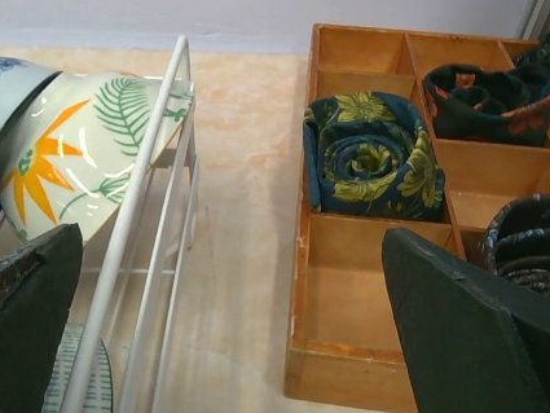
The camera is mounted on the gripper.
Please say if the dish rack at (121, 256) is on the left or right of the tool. Left
